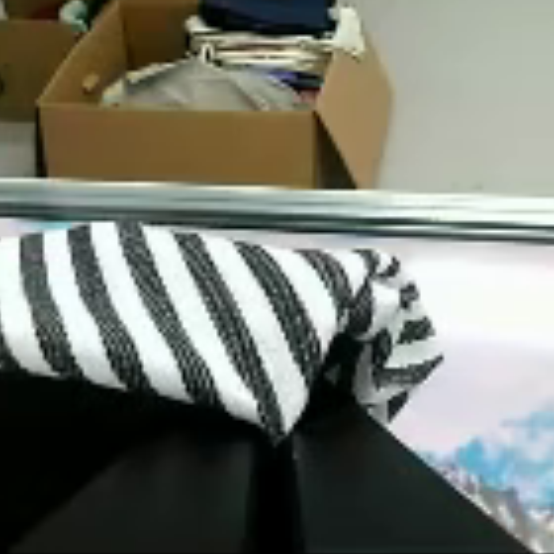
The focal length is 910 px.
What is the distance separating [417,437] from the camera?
3.039 feet

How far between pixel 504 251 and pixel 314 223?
249 mm

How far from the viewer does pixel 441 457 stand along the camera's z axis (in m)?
0.904

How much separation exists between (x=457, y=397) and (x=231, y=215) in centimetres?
42.1

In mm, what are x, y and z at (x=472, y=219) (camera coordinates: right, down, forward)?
(256, -75, 1189)

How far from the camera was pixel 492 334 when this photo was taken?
1.047m

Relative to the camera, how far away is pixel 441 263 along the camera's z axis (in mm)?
1163

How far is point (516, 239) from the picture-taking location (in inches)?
46.95

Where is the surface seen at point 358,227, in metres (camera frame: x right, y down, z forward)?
(0.108, -0.066, 1.211)

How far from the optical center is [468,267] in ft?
3.786

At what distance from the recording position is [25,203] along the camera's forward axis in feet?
4.143

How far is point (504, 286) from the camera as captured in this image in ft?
3.668

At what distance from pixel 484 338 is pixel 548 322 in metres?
0.081

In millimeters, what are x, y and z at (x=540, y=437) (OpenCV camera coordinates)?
(264, 161, 918)

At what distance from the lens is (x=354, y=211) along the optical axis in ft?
3.954
